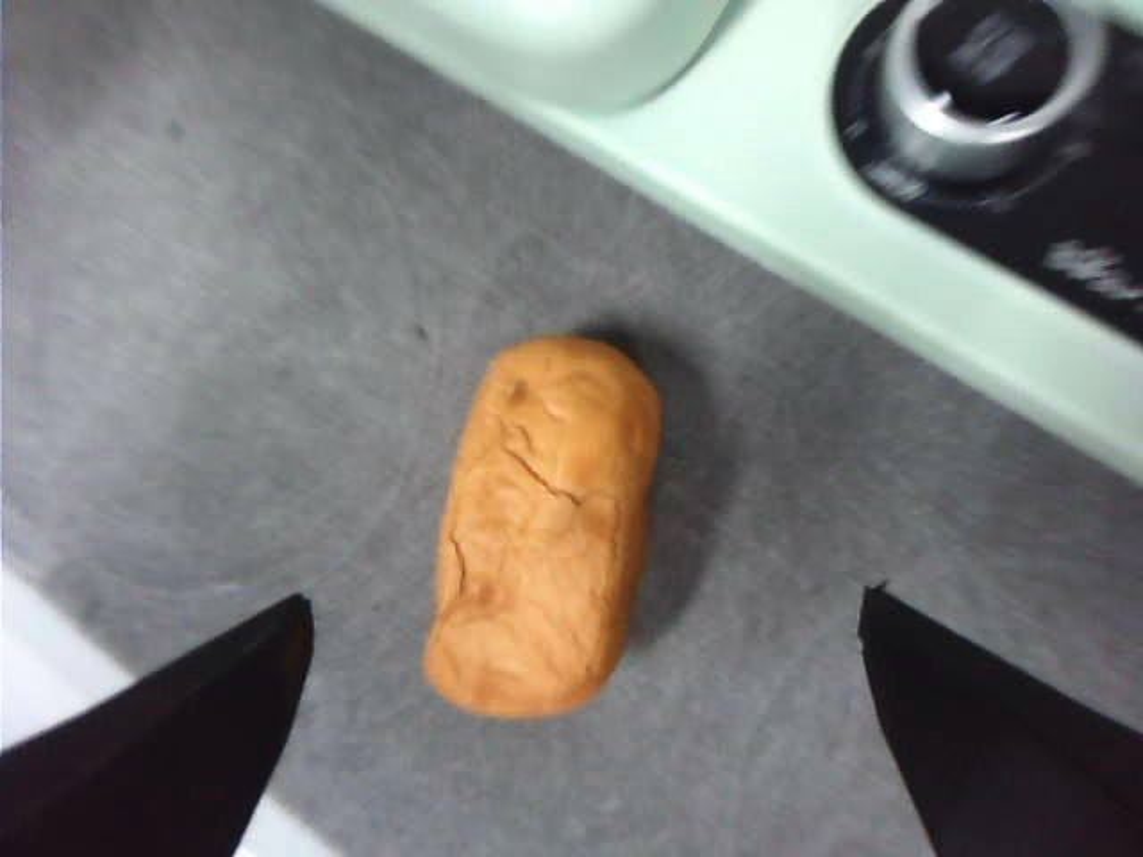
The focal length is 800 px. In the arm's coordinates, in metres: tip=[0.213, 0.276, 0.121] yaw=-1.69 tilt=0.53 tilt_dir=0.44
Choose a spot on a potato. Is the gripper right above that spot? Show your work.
Potato: pixel (545, 522)
Going straight down, the gripper lands at: (696, 562)
Gap right in the image ≈ -0.026 m
Gap up in the image ≈ 0.012 m
Image right, in the arm's axes = (cos(yaw), sin(yaw)) = (cos(-1.69), sin(-1.69)) = (-0.119, -0.993)
Image up, in the arm's axes = (-sin(yaw), cos(yaw)) = (0.993, -0.119)
Move = gap right * image right + gap up * image up = -0.026 * (-0.119, -0.993) + 0.012 * (0.993, -0.119) = (0.015, 0.024) m
Goal = tip + move = (0.213, 0.276) + (0.015, 0.024) = (0.228, 0.300) m
Distance to move = sqrt(0.015^2 + 0.024^2) = 0.028 m
Lined up (within 0.02 m)? 0.028 >= 0.02, so no
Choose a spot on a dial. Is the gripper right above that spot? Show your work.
Dial: pixel (977, 72)
Going straight down, the gripper lands at: (696, 562)
Gap right in the image ≈ 0.060 m
Gap up in the image ≈ 0.091 m
Image right, in the arm's axes = (cos(yaw), sin(yaw)) = (cos(-1.69), sin(-1.69)) = (-0.119, -0.993)
Image up, in the arm's axes = (-sin(yaw), cos(yaw)) = (0.993, -0.119)
Move = gap right * image right + gap up * image up = 0.060 * (-0.119, -0.993) + 0.091 * (0.993, -0.119) = (0.083, -0.070) m
Goal = tip + move = (0.213, 0.276) + (0.083, -0.070) = (0.296, 0.206) m
Distance to move = sqrt(0.083^2 + (-0.070)^2) = 0.109 m
Lined up (within 0.02 m)? 0.109 >= 0.02, so no
